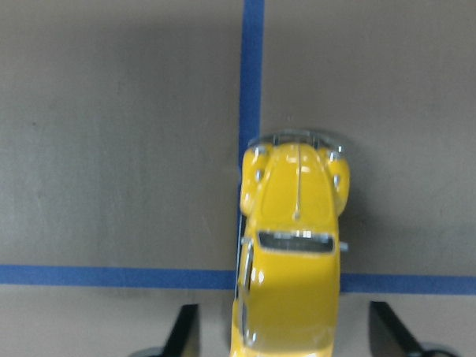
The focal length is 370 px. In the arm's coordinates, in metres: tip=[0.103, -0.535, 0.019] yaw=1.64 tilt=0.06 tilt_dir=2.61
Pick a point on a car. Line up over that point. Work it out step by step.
Car: pixel (291, 261)
Spot straight below the gripper: (282, 321)
Error right in the picture ~ 0.002 m
Error up in the picture ~ 0.032 m
Picture right, in the arm's axes = (cos(yaw), sin(yaw)) = (cos(1.64), sin(1.64)) = (-0.069, 0.998)
Picture up, in the arm's axes = (-sin(yaw), cos(yaw)) = (-0.998, -0.069)
Move = error right * picture right + error up * picture up = 0.002 * (-0.069, 0.998) + 0.032 * (-0.998, -0.069) = (-0.032, 0.000) m
Goal = tip + move = (0.103, -0.535) + (-0.032, 0.000) = (0.071, -0.535) m
Distance to move = sqrt((-0.032)**2 + 0.000**2) = 0.032 m
Lined up already (within 0.02 m)? 0.032 >= 0.02, so no
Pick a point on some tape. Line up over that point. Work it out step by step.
Tape: pixel (252, 71)
Spot straight below the gripper: (282, 321)
Error right in the picture ~ -0.010 m
Error up in the picture ~ 0.113 m
Picture right, in the arm's axes = (cos(yaw), sin(yaw)) = (cos(1.64), sin(1.64)) = (-0.069, 0.998)
Picture up, in the arm's axes = (-sin(yaw), cos(yaw)) = (-0.998, -0.069)
Move = error right * picture right + error up * picture up = -0.010 * (-0.069, 0.998) + 0.113 * (-0.998, -0.069) = (-0.112, -0.018) m
Goal = tip + move = (0.103, -0.535) + (-0.112, -0.018) = (-0.009, -0.553) m
Distance to move = sqrt((-0.112)**2 + (-0.018)**2) = 0.113 m
Lined up already (within 0.02 m)? 0.113 >= 0.02, so no
